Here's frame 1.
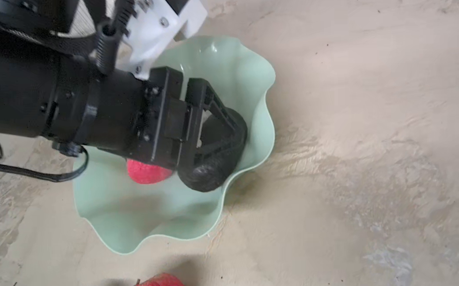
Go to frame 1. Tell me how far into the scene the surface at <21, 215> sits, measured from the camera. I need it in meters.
0.434
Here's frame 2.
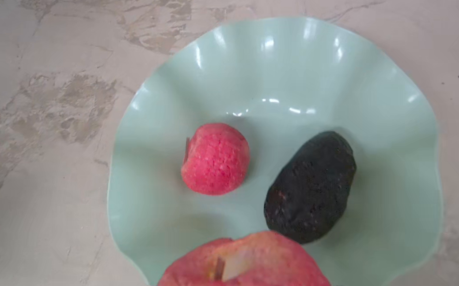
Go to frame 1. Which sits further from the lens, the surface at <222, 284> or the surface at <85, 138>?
surface at <222, 284>
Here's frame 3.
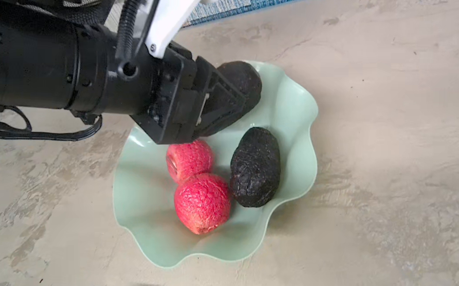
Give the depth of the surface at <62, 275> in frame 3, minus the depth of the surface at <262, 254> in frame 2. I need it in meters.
0.285
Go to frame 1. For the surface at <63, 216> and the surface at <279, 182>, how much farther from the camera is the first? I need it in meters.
0.110
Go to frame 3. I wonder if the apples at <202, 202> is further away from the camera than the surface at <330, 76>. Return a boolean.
false
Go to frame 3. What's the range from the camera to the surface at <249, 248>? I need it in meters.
0.246
